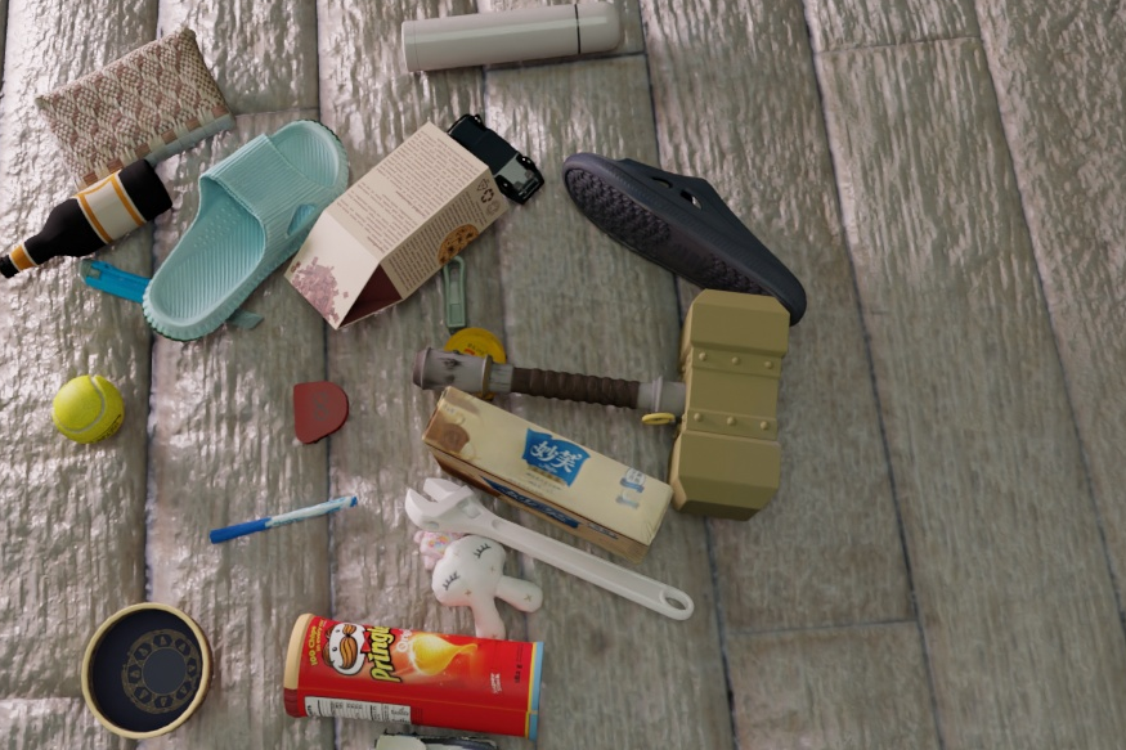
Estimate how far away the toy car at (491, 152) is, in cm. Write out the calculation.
Opposite edges: (460, 118), (533, 195)
Physical size parallel to the image plane ≈ 10.8 cm
Apparent size = √((533 - 460)² + (195 - 118)²) = 106 px
Focal length ≈ 1180 px
Distance = focal length · physical size / apparent size = 1180 · 10.8 / 106 = 120.2 cm
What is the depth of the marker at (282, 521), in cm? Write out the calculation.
Opposite edges: (209, 538), (358, 500)
Physical size parallel to the image plane ≈ 14.4 cm
Apparent size = √((358 - 209)² + (538 - 500)²) = 154 px
Distance = focal length · physical size / apparent size = 1180 · 14.4 / 154 = 110.3 cm
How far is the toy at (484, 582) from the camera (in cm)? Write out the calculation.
Opposite edges: (415, 534), (506, 637)
Physical size parallel to the image plane ≈ 12.4 cm
Apparent size = √((506 - 415)² + (637 - 534)²) = 137 px
Distance = focal length · physical size / apparent size = 1180 · 12.4 / 137 = 106.8 cm
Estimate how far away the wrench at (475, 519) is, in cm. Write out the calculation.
Opposite edges: (405, 497), (693, 601)
Physical size parallel to the image plane ≈ 27.4 cm
Apparent size = √((693 - 405)² + (601 - 497)²) = 306 px
Distance = focal length · physical size / apparent size = 1180 · 27.4 / 306 = 105.7 cm
